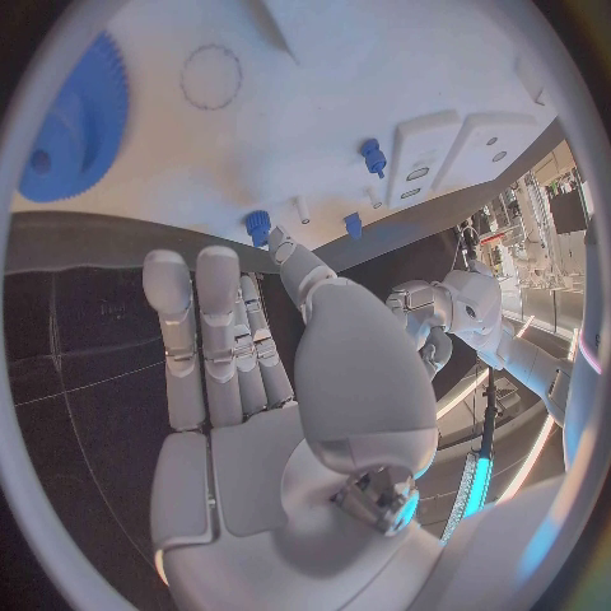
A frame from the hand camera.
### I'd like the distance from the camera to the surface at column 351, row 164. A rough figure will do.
12 cm

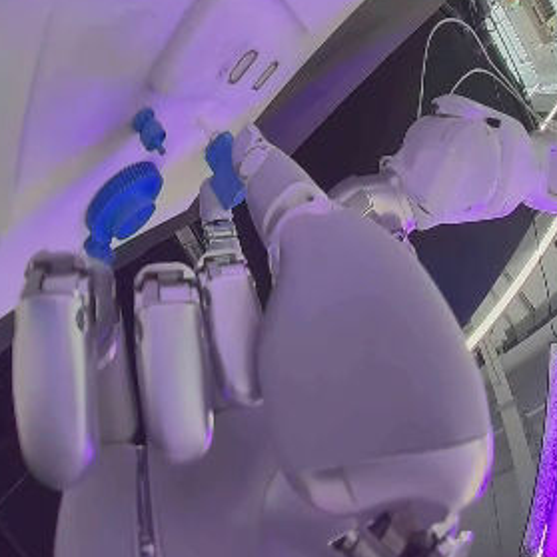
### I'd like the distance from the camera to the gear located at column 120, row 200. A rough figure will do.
16 cm

